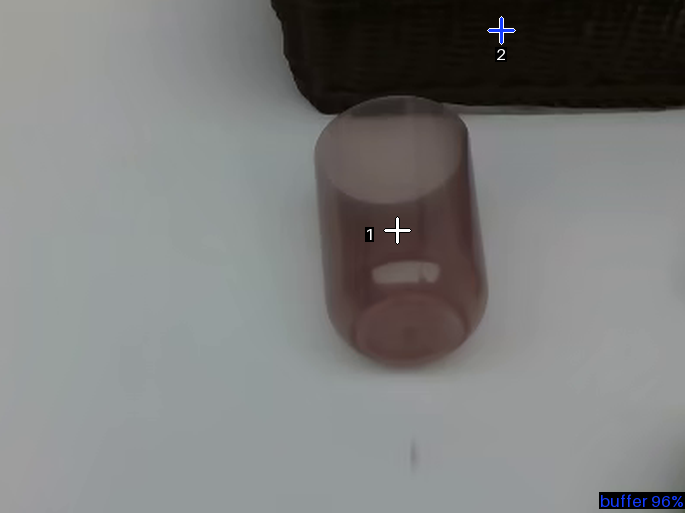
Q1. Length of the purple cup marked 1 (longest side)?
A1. 11.1 centimetres.

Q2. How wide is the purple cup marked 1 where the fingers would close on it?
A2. 6.1 centimetres.

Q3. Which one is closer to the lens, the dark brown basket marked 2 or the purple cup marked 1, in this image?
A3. The purple cup.

